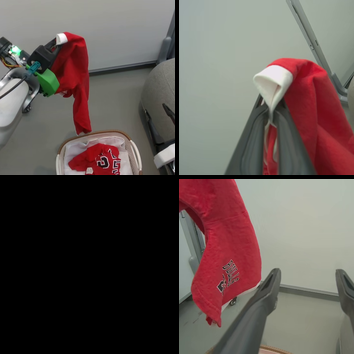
- How far apart, point to point, are the point at [339, 217] and the point at [280, 191], in centimeters?
- Around 27.7 centimeters.
- How far apart, point to point, are the point at [298, 228] and the point at [235, 306], in centimeters?
- Around 53.1 centimeters.
- How far apart, point to point, are the point at [324, 188] and the point at [273, 195], in centimeters?
- Around 22.1 centimeters.
